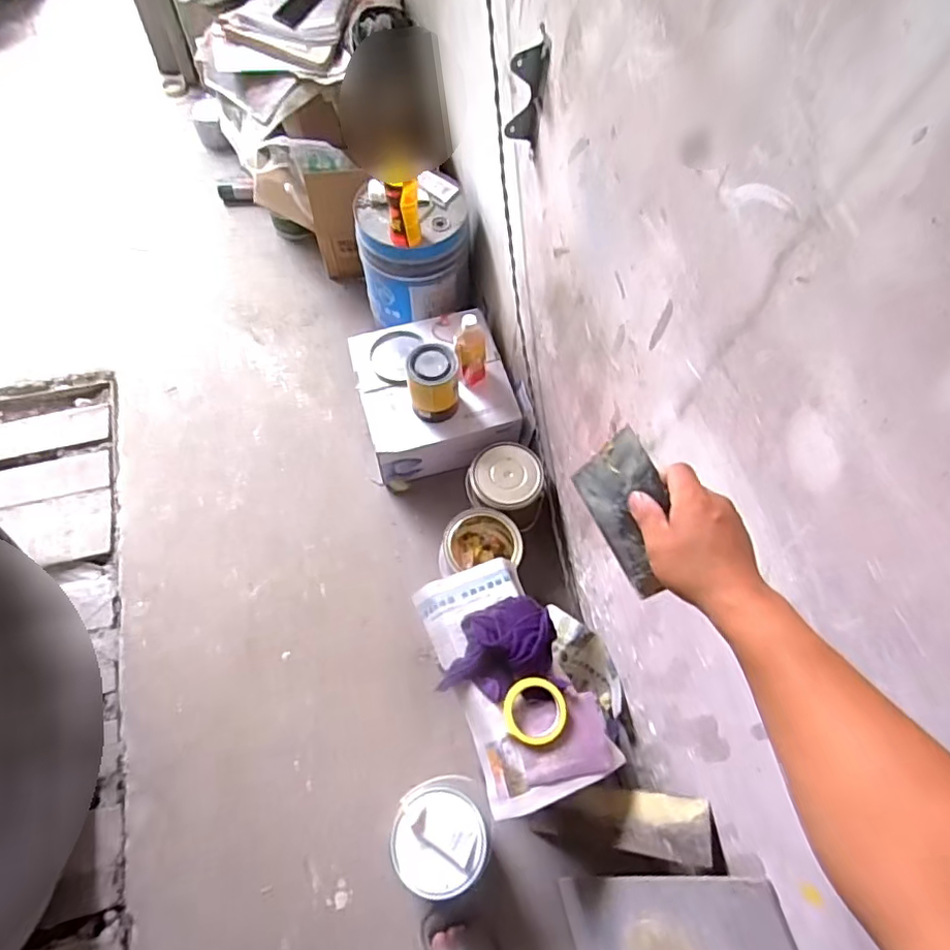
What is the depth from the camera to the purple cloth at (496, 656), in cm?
96.7
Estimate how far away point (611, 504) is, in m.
0.505
